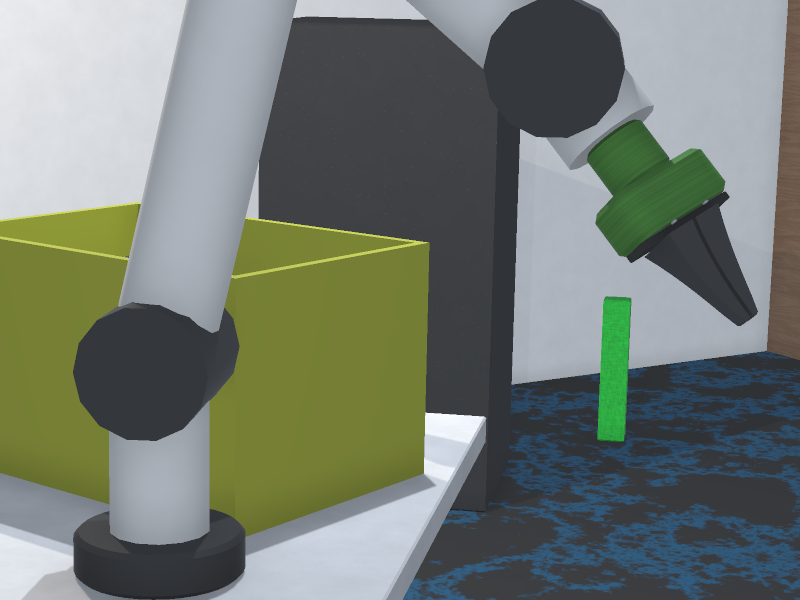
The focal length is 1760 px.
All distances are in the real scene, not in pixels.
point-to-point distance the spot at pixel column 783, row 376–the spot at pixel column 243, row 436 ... 3.9 metres.
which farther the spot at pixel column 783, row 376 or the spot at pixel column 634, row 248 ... The spot at pixel column 783, row 376.
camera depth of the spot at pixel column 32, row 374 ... 1.6 metres.
